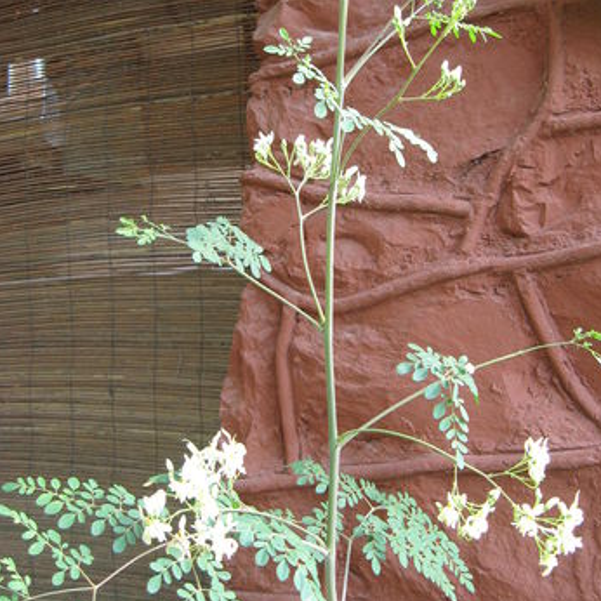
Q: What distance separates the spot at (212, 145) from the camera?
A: 51.6 inches
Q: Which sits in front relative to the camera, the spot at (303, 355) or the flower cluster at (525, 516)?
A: the flower cluster at (525, 516)
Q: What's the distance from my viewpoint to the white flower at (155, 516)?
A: 27.3 inches
